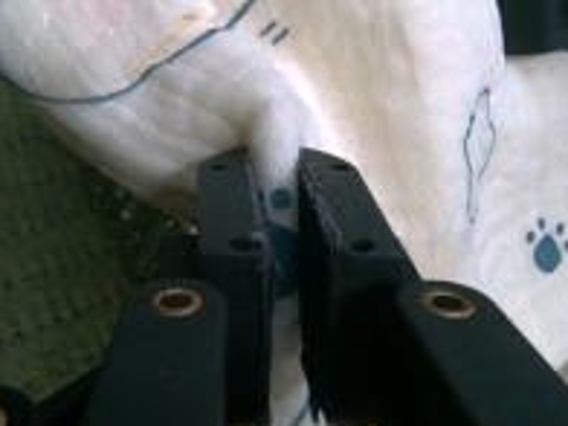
Can you tell me which is farther away, the towel near (357, 33) or the spot at pixel (566, 213)?
the spot at pixel (566, 213)
What's the camera depth reading for the spot at pixel (27, 305)? A rough figure will do.
11 inches
Depth reading at the spot at pixel (241, 265)? A rough figure will do.
3 inches
I'd like the distance from the camera to the spot at pixel (381, 424). A rough figure will do.
3 inches
